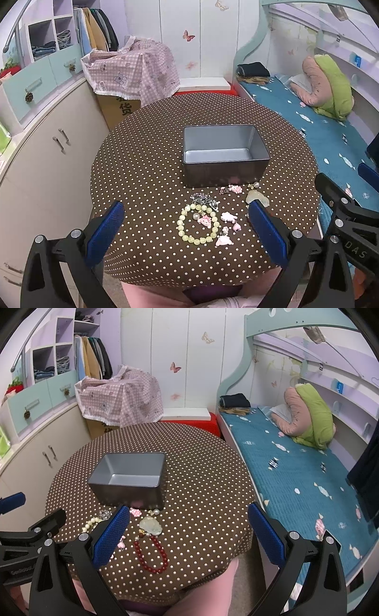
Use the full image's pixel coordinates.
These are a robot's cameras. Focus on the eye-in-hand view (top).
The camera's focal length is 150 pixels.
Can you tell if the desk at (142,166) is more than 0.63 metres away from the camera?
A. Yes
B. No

B

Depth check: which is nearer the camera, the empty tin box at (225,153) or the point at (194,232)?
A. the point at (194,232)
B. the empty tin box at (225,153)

A

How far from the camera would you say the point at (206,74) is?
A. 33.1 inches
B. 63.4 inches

B

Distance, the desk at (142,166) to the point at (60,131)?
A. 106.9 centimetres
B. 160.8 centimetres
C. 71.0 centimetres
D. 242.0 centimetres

C

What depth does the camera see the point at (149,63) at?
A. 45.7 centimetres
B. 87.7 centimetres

B

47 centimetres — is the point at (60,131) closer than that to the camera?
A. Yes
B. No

B

